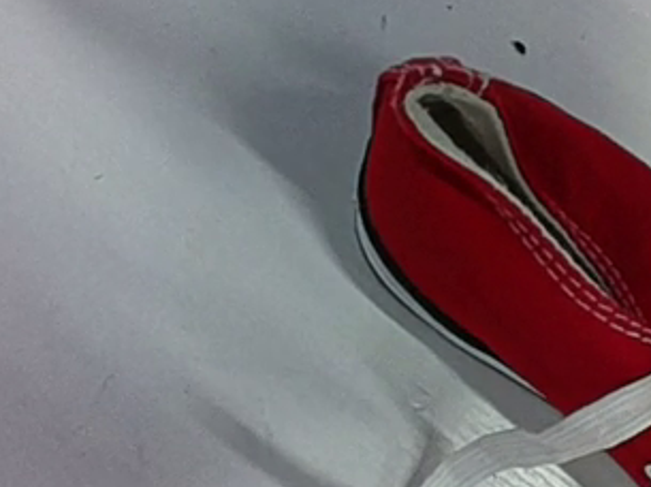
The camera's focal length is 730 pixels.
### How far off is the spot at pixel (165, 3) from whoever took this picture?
About 215 millimetres.

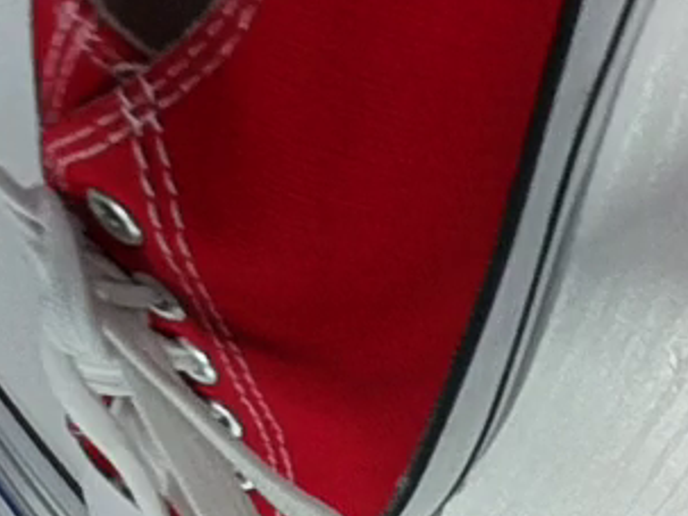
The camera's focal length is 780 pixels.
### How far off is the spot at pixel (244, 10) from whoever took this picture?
About 84 millimetres.

